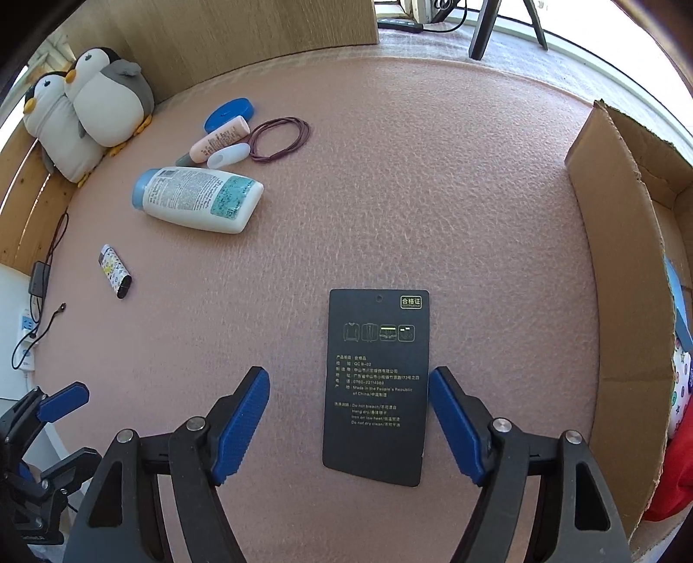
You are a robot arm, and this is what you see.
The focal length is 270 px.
camera range to the surface at x=361, y=133	6.4 inches
the surface at x=433, y=393 depth	4.3 inches
less depth (the surface at x=420, y=218 vs the surface at x=208, y=93)	the surface at x=420, y=218
larger camera distance the surface at x=328, y=356 or the surface at x=211, y=245	the surface at x=211, y=245
the surface at x=211, y=245 ↔ the surface at x=420, y=218 distance	5.3 inches
